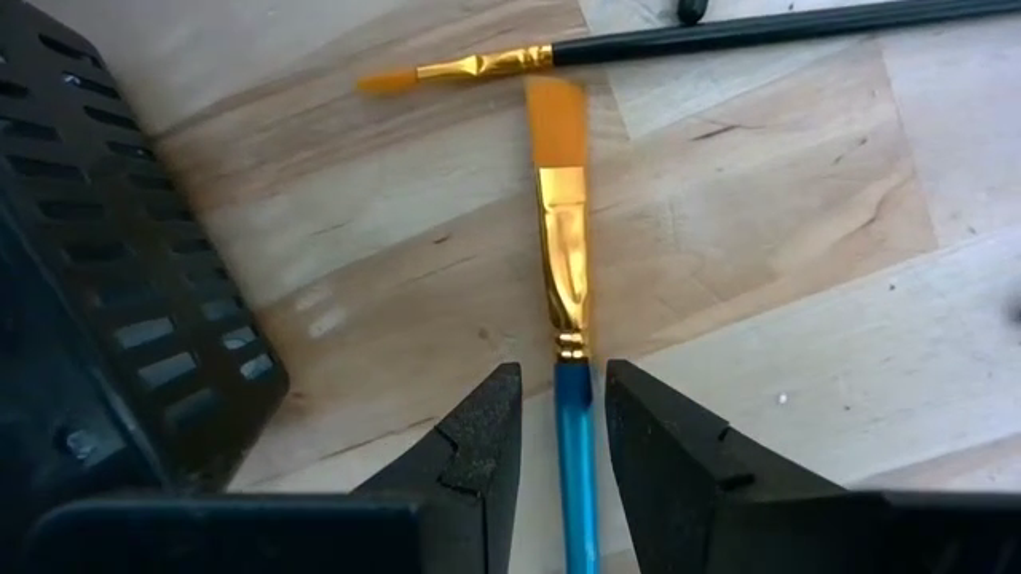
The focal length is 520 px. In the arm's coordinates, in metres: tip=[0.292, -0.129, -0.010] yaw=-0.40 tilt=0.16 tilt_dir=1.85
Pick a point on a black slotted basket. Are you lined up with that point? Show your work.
Black slotted basket: pixel (112, 273)
Spot straight below the gripper: (563, 381)
Error right in the picture: about -0.071 m
Error up in the picture: about 0.029 m
Picture right, in the arm's axes = (cos(yaw), sin(yaw)) = (cos(-0.40), sin(-0.40)) = (0.921, -0.389)
Picture up, in the arm's axes = (-sin(yaw), cos(yaw)) = (0.389, 0.921)
Move = error right * picture right + error up * picture up = -0.071 * (0.921, -0.389) + 0.029 * (0.389, 0.921) = (-0.054, 0.054) m
Target = tip + move = (0.292, -0.129) + (-0.054, 0.054) = (0.238, -0.075) m
Length of the move = sqrt((-0.054)^2 + 0.054^2) = 0.076 m
Lined up (within 0.02 m)? 0.076 >= 0.02, so no
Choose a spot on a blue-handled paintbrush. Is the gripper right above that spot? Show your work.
Blue-handled paintbrush: pixel (559, 254)
Spot straight below the gripper: (563, 381)
Error right in the picture: about -0.002 m
Error up in the picture: about 0.027 m
Picture right, in the arm's axes = (cos(yaw), sin(yaw)) = (cos(-0.40), sin(-0.40)) = (0.921, -0.389)
Picture up, in the arm's axes = (-sin(yaw), cos(yaw)) = (0.389, 0.921)
Move = error right * picture right + error up * picture up = -0.002 * (0.921, -0.389) + 0.027 * (0.389, 0.921) = (0.009, 0.026) m
Target = tip + move = (0.292, -0.129) + (0.009, 0.026) = (0.301, -0.103) m
Length of the move = sqrt(0.009^2 + 0.026^2) = 0.028 m
Lined up (within 0.02 m)? 0.028 >= 0.02, so no
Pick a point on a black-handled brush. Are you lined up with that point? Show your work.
Black-handled brush: pixel (669, 37)
Spot straight below the gripper: (563, 381)
Error right in the picture: about 0.018 m
Error up in the picture: about 0.067 m
Picture right, in the arm's axes = (cos(yaw), sin(yaw)) = (cos(-0.40), sin(-0.40)) = (0.921, -0.389)
Picture up, in the arm's axes = (-sin(yaw), cos(yaw)) = (0.389, 0.921)
Move = error right * picture right + error up * picture up = 0.018 * (0.921, -0.389) + 0.067 * (0.389, 0.921) = (0.043, 0.055) m
Target = tip + move = (0.292, -0.129) + (0.043, 0.055) = (0.335, -0.074) m
Length of the move = sqrt(0.043^2 + 0.055^2) = 0.070 m
Lined up (within 0.02 m)? 0.070 >= 0.02, so no
